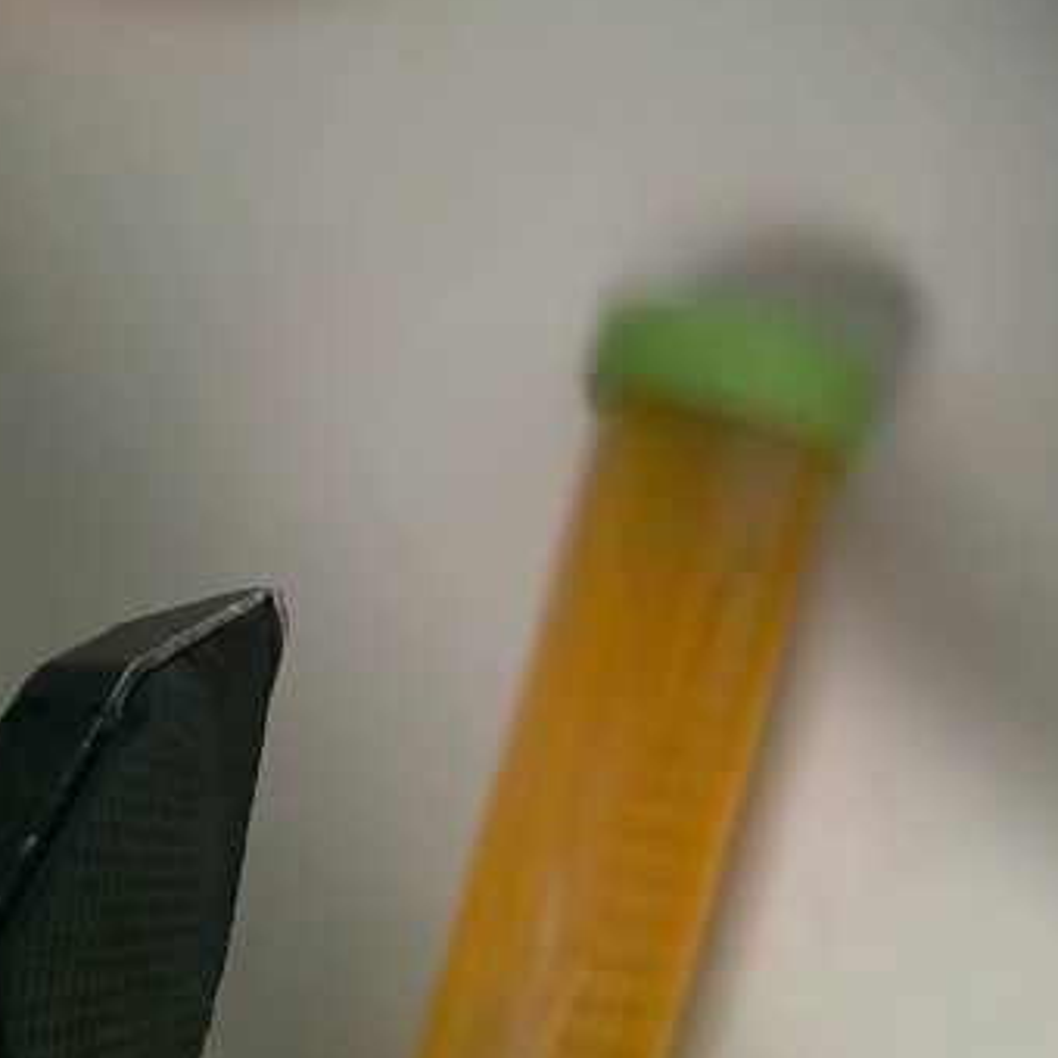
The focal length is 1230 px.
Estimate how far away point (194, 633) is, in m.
0.083
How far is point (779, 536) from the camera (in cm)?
14.9
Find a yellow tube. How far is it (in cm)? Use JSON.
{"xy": [739, 412], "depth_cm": 14.7}
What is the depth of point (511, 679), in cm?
16.4
